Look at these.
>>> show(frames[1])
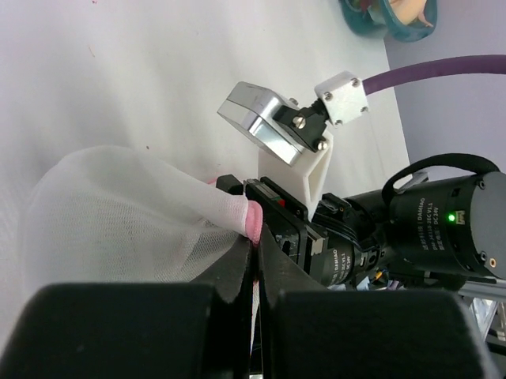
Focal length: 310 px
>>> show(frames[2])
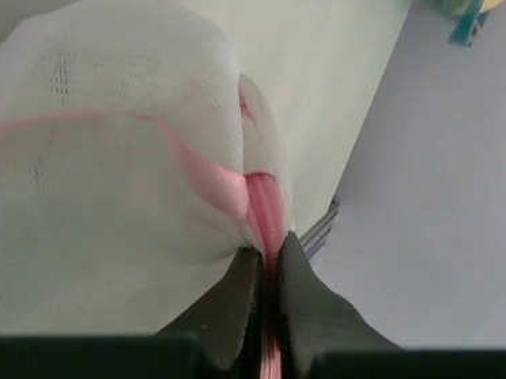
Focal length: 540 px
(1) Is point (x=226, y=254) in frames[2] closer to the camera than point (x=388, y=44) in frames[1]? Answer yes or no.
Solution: yes
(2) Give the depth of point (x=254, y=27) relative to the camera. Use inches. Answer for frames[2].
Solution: 11.0
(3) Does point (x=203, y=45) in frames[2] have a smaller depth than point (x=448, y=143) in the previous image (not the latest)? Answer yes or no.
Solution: yes
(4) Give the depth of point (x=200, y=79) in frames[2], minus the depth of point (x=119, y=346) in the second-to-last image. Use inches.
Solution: 4.5
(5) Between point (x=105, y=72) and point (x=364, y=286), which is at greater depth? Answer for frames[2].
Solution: point (x=364, y=286)
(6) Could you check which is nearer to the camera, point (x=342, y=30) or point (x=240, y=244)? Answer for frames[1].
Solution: point (x=240, y=244)
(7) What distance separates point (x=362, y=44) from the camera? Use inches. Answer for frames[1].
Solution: 22.8
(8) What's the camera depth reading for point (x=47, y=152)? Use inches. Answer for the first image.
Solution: 9.7
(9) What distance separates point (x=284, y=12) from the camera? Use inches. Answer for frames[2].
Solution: 12.1
